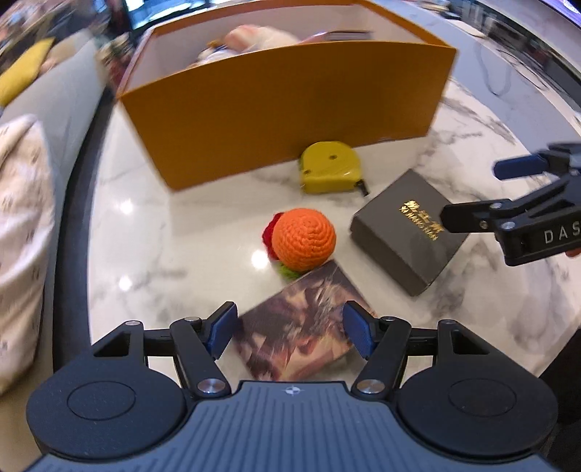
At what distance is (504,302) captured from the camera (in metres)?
0.170

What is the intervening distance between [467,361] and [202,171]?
22.3 centimetres

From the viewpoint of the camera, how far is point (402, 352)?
74 mm

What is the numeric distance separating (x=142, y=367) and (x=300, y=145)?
0.664 ft

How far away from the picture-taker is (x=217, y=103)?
16.7 centimetres

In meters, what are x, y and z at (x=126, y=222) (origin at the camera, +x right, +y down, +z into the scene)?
(-0.150, -0.019, 0.218)

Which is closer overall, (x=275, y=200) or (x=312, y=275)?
(x=312, y=275)

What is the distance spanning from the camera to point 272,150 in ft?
0.714

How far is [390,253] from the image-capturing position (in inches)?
6.60

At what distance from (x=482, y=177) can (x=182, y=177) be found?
288 mm

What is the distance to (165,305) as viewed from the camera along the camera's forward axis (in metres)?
0.183

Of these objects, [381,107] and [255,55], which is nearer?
[255,55]

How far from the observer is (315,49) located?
142mm

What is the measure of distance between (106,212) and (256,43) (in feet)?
0.771

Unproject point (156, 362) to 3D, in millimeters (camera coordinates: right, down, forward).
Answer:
(-92, 82, 159)

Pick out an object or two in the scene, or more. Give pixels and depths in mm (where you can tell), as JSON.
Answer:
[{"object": "marble table", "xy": [152, 224], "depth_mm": 215}, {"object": "square matte grey gift box", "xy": [403, 232], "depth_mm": 166}, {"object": "round crocheted ball", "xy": [304, 239], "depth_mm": 153}, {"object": "flat rectangular card box", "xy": [303, 332]}]

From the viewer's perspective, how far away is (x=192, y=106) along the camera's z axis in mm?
165
